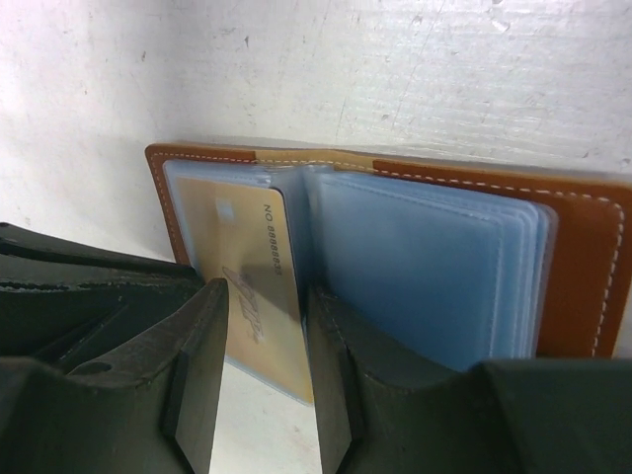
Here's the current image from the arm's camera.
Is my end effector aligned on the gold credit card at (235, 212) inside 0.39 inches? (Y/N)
N
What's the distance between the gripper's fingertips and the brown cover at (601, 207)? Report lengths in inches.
It measures 3.8 inches.
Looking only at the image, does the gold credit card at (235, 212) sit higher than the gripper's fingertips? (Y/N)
Y.
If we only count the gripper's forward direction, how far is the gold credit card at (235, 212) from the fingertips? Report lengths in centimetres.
Roughly 1.6 centimetres.
